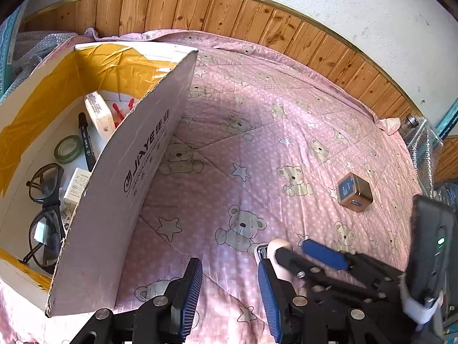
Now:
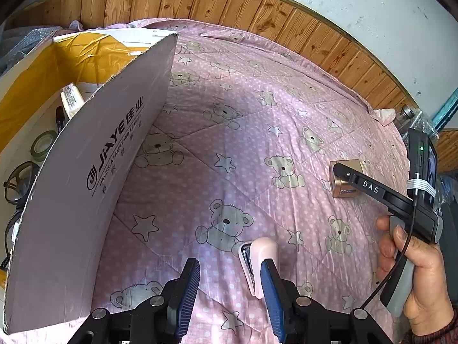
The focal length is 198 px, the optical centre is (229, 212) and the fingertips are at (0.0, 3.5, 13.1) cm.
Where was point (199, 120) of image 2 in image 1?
[216, 132]
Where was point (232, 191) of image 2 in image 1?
[248, 198]
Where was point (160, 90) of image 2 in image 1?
[182, 103]
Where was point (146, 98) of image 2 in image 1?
[172, 111]
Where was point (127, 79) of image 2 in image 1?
[159, 94]
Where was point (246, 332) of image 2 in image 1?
[260, 326]
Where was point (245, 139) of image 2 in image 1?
[258, 150]
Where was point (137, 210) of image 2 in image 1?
[161, 213]
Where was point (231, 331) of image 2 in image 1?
[246, 324]
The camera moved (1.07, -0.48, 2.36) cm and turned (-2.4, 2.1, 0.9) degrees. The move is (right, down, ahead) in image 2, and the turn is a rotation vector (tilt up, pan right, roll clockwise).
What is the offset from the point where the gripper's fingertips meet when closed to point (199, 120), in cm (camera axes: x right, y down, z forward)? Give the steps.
In image 1: (216, 132)
Lens distortion: small
With the camera's turn undone = (216, 132) rotated by (2.4, -2.1, -0.9) degrees = (207, 122)
Parallax in x = 207 - 199 = 8 px, too small to triangulate
Estimated depth ≈ 26.7 cm
Right of the camera ≈ -4.5 cm
Down from the camera ≈ -13.5 cm
From the fingertips = (right, down, depth) - fingertips = (-4.5, -13.5, 26.7) - (0.0, 3.5, 13.1) = (-4.5, -17.0, 13.6) cm
Between the fingers? no
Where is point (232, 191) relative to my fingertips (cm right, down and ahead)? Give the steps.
In image 1: (248, 198)
Lens distortion: small
With the camera's turn undone = (248, 198) rotated by (2.4, -2.1, -0.9) degrees = (240, 189)
Parallax in x = 240 - 232 = 8 px, too small to triangulate
Estimated depth ≈ 23.4 cm
Right of the camera = (x - centre x) * depth / focal length = (232 - 229) * 23.4 / 198 = 0.4 cm
Down from the camera = (y - centre y) * depth / focal length = (191 - 212) * 23.4 / 198 = -2.5 cm
From the fingertips = (right, down, depth) - fingertips = (0.4, -2.5, 23.4) - (0.0, 3.5, 13.1) = (0.4, -6.0, 10.3) cm
Between the fingers? no
